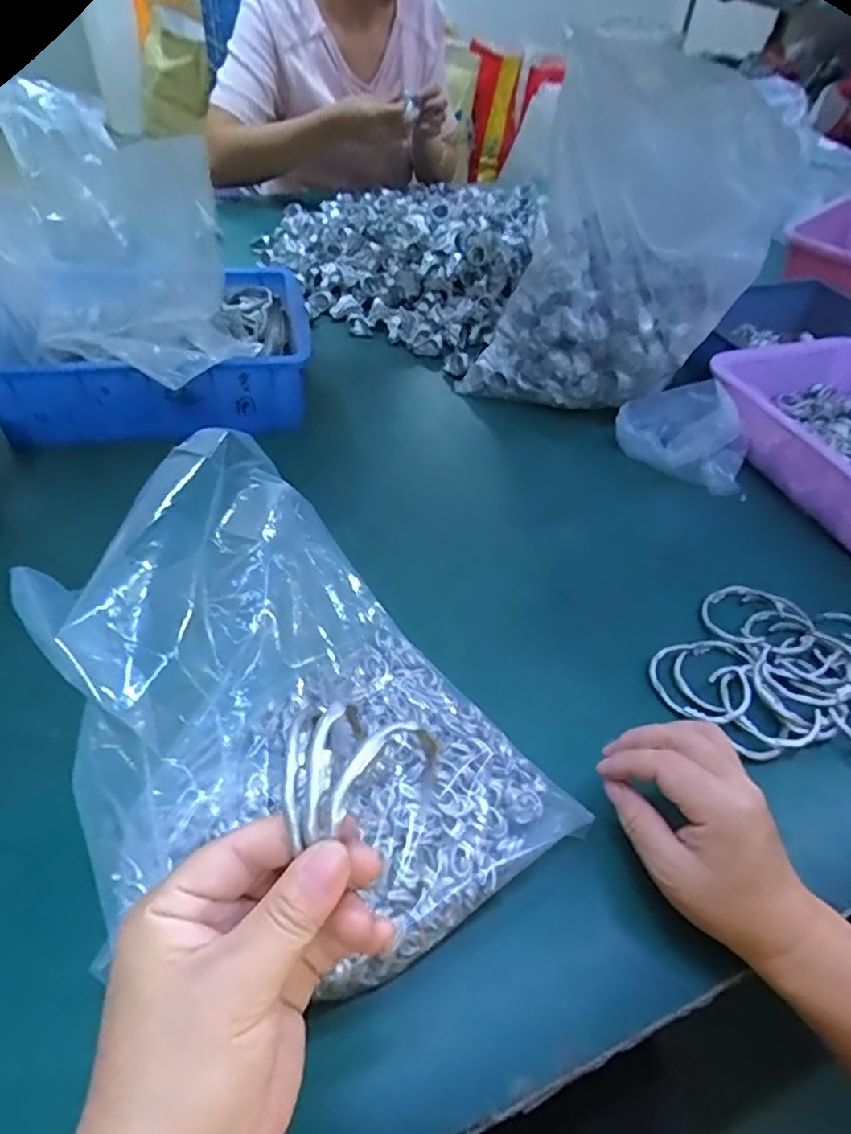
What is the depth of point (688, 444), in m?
0.599
